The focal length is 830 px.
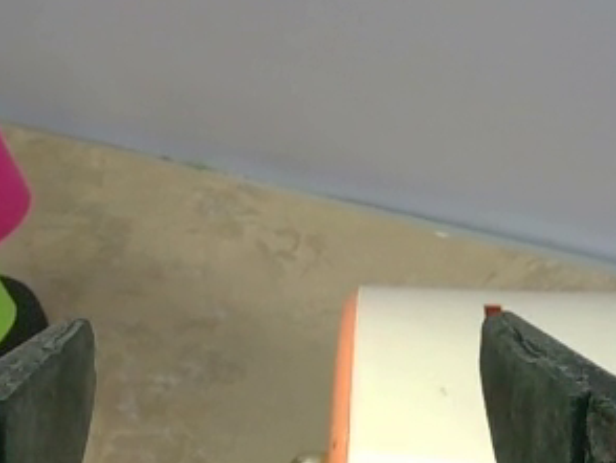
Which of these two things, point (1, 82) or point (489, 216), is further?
point (1, 82)

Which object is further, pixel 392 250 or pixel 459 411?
pixel 392 250

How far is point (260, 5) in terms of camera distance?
2.097 feet

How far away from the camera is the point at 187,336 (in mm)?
641

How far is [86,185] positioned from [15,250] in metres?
0.093

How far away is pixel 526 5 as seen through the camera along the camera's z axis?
55.2 cm

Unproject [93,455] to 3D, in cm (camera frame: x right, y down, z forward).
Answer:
(-15.3, 15.9, 57.8)

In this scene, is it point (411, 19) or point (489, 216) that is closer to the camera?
point (411, 19)

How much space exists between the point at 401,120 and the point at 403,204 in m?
0.086

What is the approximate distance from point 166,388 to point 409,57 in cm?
30.6

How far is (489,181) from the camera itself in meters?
0.668

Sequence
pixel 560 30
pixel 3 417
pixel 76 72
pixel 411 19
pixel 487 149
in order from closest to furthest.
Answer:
pixel 3 417
pixel 560 30
pixel 411 19
pixel 487 149
pixel 76 72

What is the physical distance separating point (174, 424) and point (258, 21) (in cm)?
31.6

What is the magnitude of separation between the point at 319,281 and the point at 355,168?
0.114m

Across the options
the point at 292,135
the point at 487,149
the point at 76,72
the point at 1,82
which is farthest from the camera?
the point at 1,82

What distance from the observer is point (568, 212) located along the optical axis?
65.9cm

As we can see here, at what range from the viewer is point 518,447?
0.129m

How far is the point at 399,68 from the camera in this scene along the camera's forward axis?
2.064 ft

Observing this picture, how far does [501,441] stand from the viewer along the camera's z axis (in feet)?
0.455

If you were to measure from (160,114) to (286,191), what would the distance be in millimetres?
143

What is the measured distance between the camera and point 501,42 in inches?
22.76

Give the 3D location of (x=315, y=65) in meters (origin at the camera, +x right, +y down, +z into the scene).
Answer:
(0.005, -0.132, 0.660)

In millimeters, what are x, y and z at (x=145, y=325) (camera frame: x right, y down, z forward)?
(-129, 75, 651)
